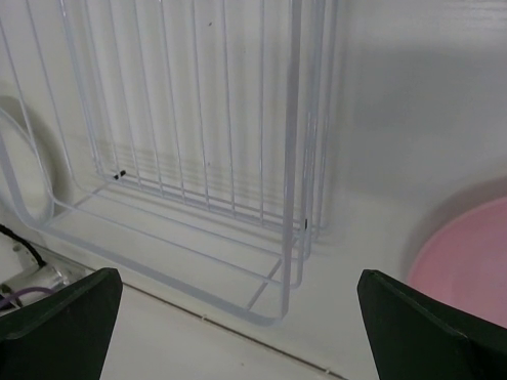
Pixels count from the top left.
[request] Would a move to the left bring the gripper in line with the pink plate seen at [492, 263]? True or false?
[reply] false
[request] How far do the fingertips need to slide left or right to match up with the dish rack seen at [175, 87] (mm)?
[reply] left: 57
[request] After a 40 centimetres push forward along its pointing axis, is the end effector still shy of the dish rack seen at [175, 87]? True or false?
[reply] false
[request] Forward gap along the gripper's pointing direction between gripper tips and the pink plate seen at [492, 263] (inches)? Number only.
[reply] 3.1
